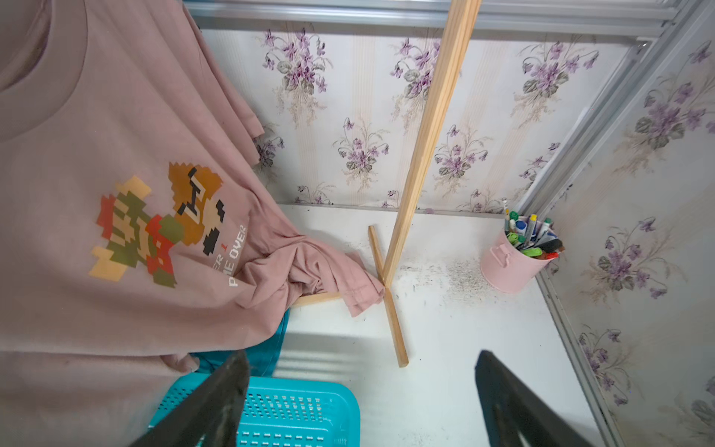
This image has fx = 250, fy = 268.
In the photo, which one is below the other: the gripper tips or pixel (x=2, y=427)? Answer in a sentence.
Pixel (x=2, y=427) appears below the gripper tips in the photo.
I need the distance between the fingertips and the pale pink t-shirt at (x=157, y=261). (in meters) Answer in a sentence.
The gap is 0.26 metres.
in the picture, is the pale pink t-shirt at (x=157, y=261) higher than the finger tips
Yes.
